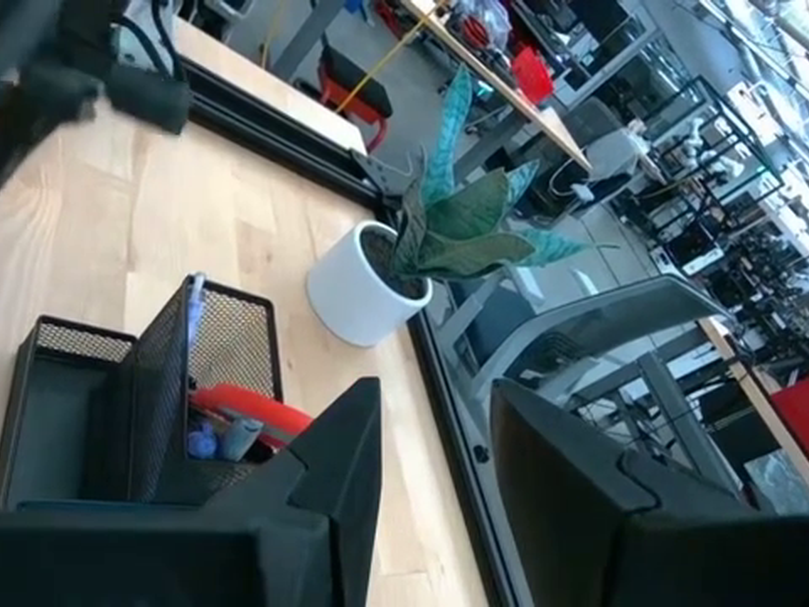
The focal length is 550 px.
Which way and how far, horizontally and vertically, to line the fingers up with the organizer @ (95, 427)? Left 16.9 centimetres / down 11.4 centimetres
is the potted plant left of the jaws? No
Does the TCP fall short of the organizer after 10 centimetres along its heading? Yes
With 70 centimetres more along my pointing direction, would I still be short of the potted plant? No
